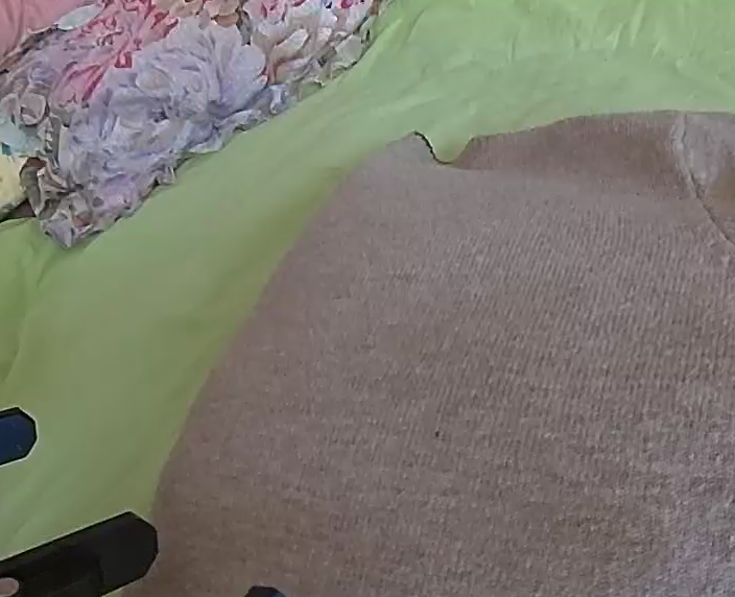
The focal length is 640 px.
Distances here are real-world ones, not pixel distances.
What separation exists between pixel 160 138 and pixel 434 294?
47.3 cm

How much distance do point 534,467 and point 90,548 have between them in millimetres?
116

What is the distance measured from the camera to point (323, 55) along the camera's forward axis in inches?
26.14

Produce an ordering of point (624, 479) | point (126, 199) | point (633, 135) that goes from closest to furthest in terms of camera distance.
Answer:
point (624, 479), point (633, 135), point (126, 199)

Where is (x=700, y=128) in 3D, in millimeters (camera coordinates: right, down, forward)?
(140, -81, 251)

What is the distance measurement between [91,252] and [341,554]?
0.453 m

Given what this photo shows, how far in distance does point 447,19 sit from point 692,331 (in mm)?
492

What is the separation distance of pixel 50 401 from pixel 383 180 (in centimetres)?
25.4

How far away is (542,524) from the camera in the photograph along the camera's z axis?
0.469ft

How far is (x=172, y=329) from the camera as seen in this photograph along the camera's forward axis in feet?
1.232

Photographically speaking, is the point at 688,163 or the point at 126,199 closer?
the point at 688,163

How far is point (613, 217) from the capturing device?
217 millimetres

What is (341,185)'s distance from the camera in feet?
1.001

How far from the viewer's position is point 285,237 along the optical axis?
15.93 inches

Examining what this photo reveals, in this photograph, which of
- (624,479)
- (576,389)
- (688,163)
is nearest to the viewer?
(624,479)

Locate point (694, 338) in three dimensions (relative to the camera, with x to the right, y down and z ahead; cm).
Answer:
(8.8, 0.9, 15.9)

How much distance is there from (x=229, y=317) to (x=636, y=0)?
41.1 cm

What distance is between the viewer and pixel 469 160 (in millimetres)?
357

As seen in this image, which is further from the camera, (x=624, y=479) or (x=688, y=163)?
(x=688, y=163)

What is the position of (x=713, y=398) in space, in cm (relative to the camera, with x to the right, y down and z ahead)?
(8.6, 2.3, 14.3)

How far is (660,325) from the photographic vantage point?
0.168 metres

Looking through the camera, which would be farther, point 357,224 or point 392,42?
point 392,42

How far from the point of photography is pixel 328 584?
156 mm
